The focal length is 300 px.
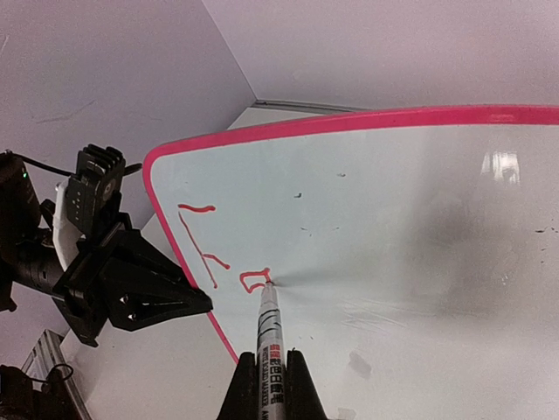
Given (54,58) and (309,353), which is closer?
(309,353)

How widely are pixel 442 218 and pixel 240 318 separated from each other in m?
0.151

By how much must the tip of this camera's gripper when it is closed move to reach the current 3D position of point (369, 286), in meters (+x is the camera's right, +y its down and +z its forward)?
(0.043, -0.016, 0.040)

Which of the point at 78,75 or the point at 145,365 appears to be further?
the point at 78,75

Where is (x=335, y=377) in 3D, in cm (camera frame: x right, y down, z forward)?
(4.5, 12.0, 19.1)

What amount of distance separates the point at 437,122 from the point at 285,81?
60.5cm

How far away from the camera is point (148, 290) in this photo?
0.632 ft

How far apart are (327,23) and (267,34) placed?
5.80 inches

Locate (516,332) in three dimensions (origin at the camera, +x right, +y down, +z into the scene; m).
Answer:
(0.120, 0.060, 0.106)

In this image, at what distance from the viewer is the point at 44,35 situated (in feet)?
1.151

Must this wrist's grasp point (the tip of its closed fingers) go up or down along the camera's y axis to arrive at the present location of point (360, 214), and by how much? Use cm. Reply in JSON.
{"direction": "up", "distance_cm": 4.9}

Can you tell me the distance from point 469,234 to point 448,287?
29 millimetres

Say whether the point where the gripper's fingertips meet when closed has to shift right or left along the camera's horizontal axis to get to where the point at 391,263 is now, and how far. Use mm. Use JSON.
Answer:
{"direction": "right", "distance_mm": 49}

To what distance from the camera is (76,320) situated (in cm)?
17.0

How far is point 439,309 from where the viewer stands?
121 millimetres

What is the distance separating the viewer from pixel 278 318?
120 mm

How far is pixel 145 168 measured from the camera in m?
0.163

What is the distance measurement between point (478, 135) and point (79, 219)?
0.680ft

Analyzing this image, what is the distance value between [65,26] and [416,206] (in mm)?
592

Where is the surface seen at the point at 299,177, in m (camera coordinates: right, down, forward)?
(0.010, -0.013, 0.121)

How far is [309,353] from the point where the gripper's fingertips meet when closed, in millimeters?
107

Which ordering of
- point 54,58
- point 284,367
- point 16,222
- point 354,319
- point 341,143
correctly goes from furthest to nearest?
point 54,58 → point 16,222 → point 354,319 → point 341,143 → point 284,367

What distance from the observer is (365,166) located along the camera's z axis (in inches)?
4.17

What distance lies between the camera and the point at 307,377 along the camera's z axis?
76 mm

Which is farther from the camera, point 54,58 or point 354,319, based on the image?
point 54,58

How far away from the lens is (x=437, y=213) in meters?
0.101

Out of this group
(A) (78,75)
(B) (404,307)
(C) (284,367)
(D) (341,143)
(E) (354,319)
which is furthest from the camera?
(A) (78,75)
